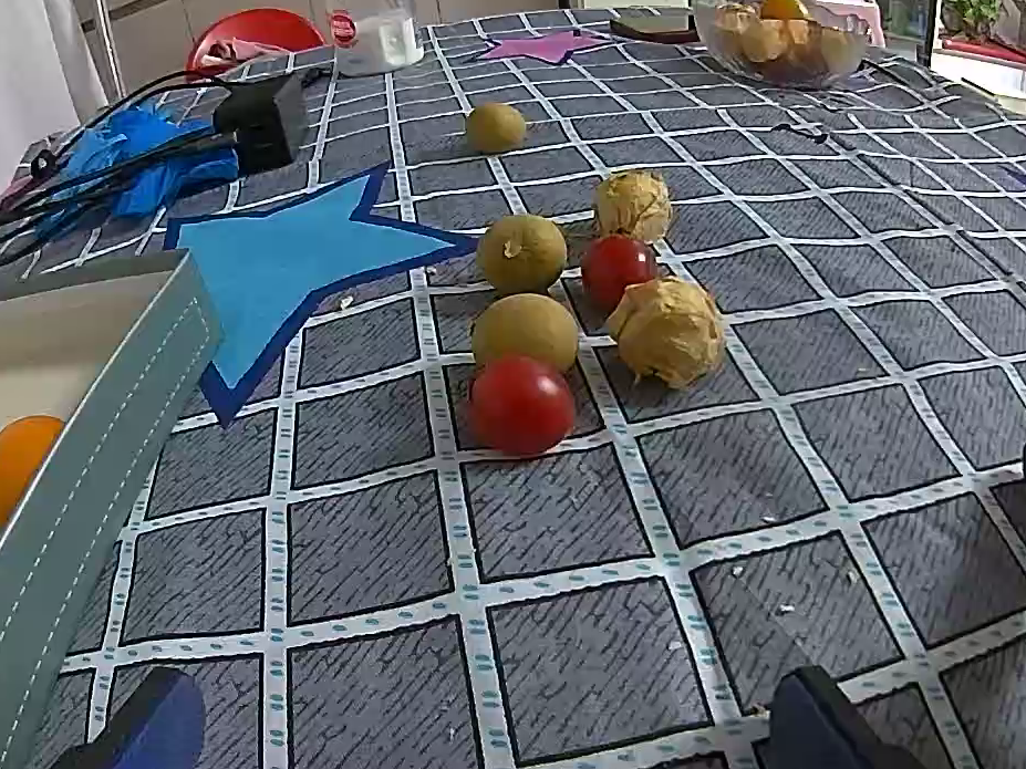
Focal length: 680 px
Q1. In standard image pixel coordinates, would the check x(the blue star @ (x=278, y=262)) < x(the red tomato @ (x=524, y=407)) pass? Format: JSON
A1. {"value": "yes"}

Q2. If the camera focused exactly on the blue star, would the red tomato @ (x=524, y=407) be blurred because it lies behind the focus or in front of the focus? Format: JSON
A2. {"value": "in front of the focus"}

Q3. If I put my fingers on the left side of the red tomato @ (x=524, y=407), from the camera's view, are they between the red tomato @ (x=524, y=407) and the blue star? Format: JSON
A3. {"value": "yes"}

Q4. Dragging both straight at the camera, does the red tomato @ (x=524, y=407) reach it before the blue star? Format: JSON
A4. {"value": "yes"}

Q5. Would tapping the tray @ (x=87, y=326) from the left move it closer to the middle of the image? Format: JSON
A5. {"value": "yes"}

